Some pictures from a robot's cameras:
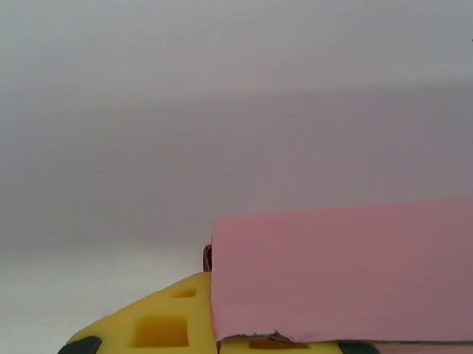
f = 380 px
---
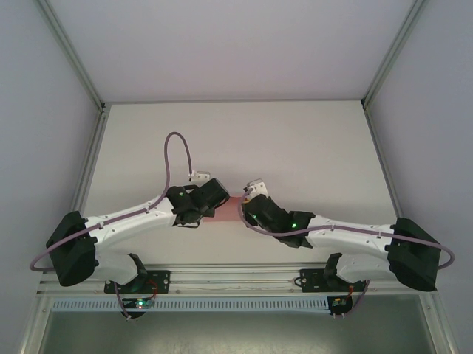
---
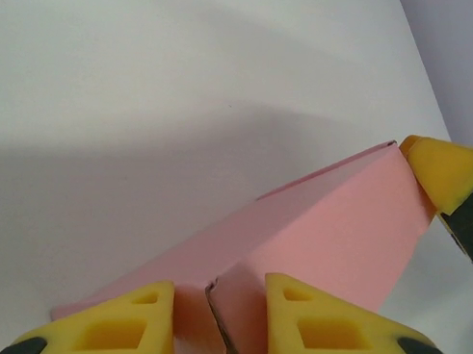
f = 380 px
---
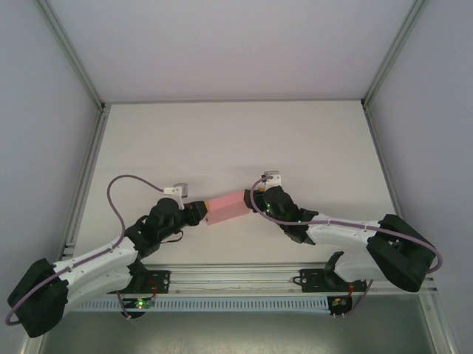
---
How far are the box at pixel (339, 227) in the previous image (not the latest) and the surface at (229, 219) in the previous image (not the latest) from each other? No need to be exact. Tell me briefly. Best guess: 82 mm.
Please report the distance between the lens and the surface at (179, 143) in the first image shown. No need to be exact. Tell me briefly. Looks like 190 mm.
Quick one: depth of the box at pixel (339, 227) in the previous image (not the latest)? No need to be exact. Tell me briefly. That's 131 mm.
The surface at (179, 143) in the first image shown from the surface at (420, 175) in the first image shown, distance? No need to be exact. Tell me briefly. They're about 121 mm apart.
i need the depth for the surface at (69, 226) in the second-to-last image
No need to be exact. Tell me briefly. Maybe 160 mm.
